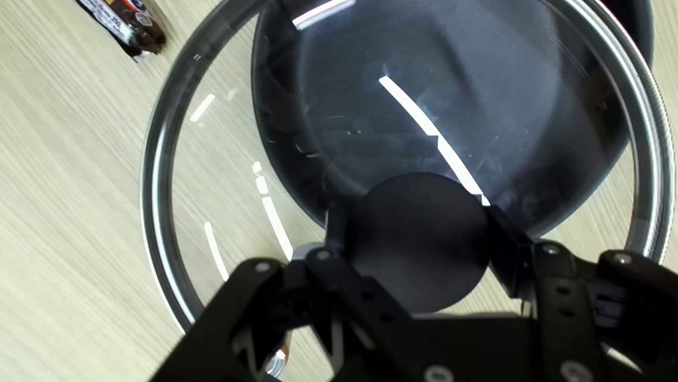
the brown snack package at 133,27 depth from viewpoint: 11.3 inches
